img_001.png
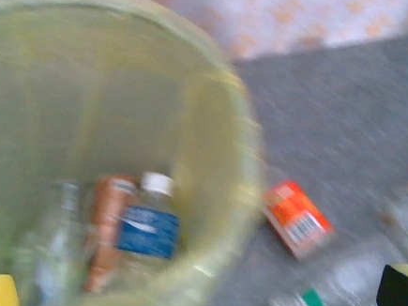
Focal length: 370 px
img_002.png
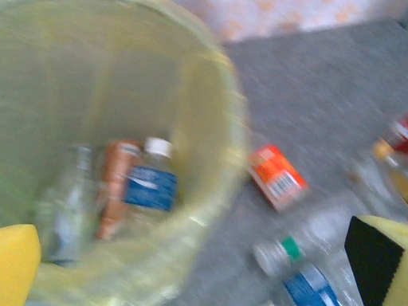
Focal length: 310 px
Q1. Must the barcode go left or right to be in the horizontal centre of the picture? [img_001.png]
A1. left

